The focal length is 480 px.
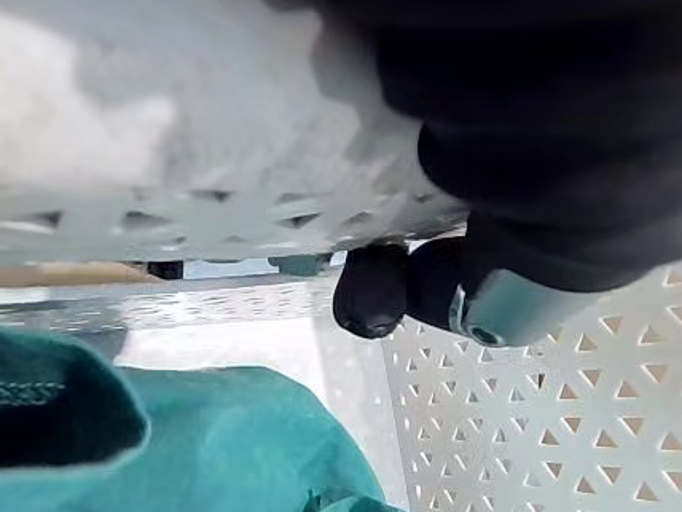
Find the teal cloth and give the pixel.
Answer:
(112, 498)

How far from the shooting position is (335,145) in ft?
0.26

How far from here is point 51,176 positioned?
6.2 centimetres

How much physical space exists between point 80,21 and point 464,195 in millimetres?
58

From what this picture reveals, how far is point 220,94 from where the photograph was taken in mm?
63

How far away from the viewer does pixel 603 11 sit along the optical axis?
1.74 inches

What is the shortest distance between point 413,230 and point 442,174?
0.134 feet

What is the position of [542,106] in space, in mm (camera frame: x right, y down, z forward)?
(22, -17, 55)

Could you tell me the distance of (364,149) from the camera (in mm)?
81

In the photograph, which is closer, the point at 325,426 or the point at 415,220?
the point at 415,220

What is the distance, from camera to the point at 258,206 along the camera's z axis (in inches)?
3.41

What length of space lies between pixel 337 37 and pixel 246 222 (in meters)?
0.04

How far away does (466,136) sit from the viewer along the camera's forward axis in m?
0.07

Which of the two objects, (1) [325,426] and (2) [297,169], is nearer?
(2) [297,169]

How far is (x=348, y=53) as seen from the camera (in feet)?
0.21

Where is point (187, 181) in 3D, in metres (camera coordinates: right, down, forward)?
(-0.023, -0.011, 0.072)

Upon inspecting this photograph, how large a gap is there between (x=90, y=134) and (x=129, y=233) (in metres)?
0.03

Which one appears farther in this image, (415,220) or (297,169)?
(415,220)
